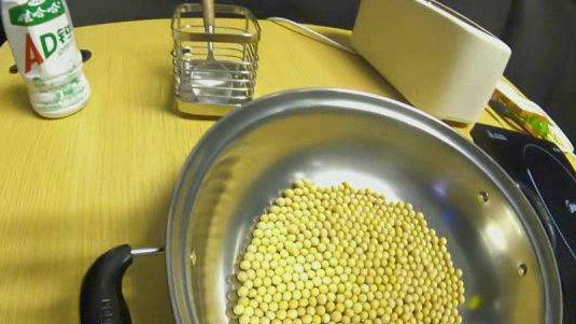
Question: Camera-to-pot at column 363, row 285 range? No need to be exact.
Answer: About 22 centimeters

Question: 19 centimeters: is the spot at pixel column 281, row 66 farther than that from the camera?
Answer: Yes

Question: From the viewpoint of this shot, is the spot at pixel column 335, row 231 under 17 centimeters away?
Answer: No

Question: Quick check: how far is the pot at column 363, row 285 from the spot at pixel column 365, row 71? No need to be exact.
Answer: About 39 centimeters

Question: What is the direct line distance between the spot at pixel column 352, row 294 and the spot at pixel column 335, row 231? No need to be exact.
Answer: About 5 centimeters

